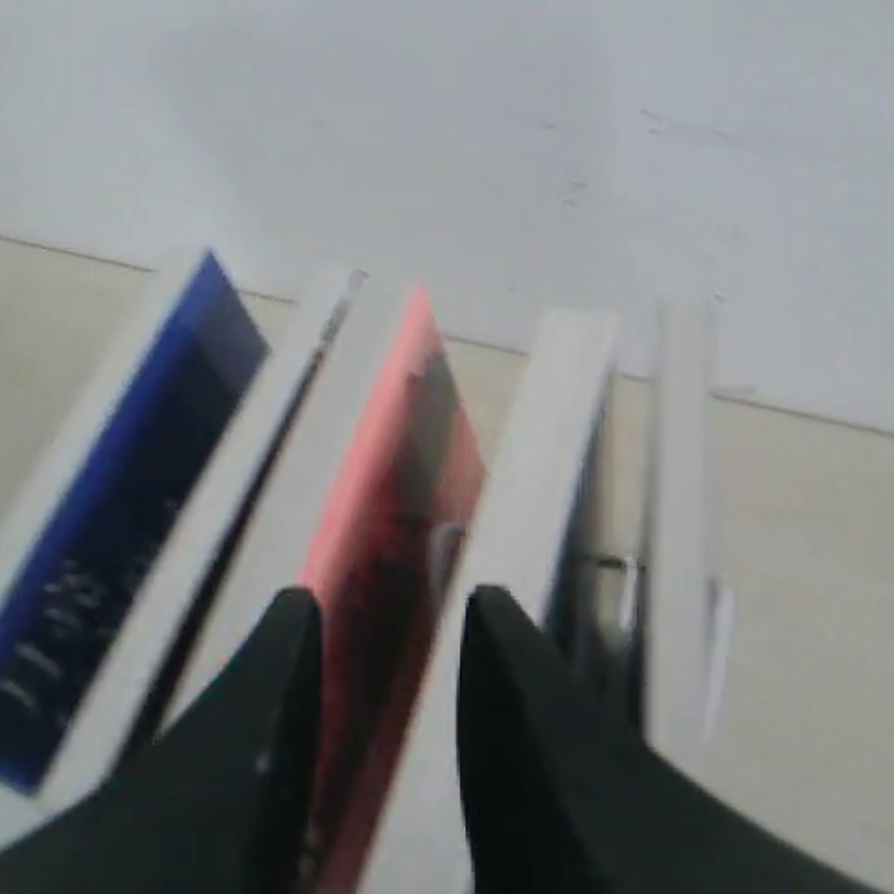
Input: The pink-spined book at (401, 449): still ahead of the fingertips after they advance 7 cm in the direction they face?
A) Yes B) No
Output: A)
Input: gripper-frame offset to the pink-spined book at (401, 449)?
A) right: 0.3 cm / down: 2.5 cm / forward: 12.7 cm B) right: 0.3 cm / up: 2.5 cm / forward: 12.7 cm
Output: A)
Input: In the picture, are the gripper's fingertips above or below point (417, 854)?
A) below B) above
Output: B)
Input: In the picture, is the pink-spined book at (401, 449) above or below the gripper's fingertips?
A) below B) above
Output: B)
